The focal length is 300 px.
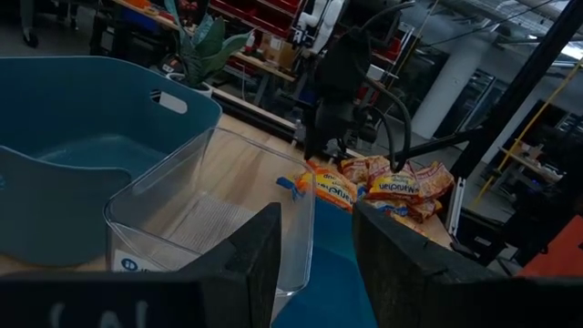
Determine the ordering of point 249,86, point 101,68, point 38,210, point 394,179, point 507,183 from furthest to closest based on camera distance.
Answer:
point 507,183, point 249,86, point 394,179, point 101,68, point 38,210

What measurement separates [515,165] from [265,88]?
3509 mm

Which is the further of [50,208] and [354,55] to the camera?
[354,55]

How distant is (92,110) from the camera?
0.418 meters

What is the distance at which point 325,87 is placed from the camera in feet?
1.335

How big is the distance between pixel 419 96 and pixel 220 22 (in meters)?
4.723

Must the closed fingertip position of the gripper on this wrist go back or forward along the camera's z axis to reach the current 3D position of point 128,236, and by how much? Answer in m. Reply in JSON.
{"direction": "forward", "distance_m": 0.060}

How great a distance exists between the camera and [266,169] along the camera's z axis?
0.426m

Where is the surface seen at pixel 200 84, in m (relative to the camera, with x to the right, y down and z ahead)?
(-0.206, -0.184, 0.653)

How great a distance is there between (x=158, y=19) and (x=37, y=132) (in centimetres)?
295.1

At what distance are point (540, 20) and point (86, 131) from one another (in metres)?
5.447

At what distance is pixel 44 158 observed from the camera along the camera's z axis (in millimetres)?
358

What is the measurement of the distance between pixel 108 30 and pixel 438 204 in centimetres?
317.7

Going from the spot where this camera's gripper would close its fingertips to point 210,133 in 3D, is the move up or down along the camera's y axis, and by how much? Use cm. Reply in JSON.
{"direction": "up", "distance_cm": 6.3}

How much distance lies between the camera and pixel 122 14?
2.852 metres

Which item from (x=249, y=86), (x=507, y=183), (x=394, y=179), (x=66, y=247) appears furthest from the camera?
(x=507, y=183)

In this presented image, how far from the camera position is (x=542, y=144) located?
3857 millimetres

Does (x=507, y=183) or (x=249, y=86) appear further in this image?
(x=507, y=183)

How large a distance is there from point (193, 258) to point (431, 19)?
515.2cm

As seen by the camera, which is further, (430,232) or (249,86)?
(249,86)

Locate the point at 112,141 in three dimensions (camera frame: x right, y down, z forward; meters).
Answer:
(-0.275, -0.039, 0.445)

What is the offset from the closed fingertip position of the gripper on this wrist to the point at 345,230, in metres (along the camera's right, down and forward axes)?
(0.066, 0.075, 0.323)

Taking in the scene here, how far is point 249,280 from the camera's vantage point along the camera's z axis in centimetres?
5.9

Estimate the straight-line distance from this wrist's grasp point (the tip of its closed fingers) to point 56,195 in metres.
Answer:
0.210

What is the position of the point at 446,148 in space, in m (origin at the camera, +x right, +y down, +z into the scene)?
(0.399, -0.050, 0.765)

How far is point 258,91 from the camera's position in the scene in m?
3.514

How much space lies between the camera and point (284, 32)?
3347 mm
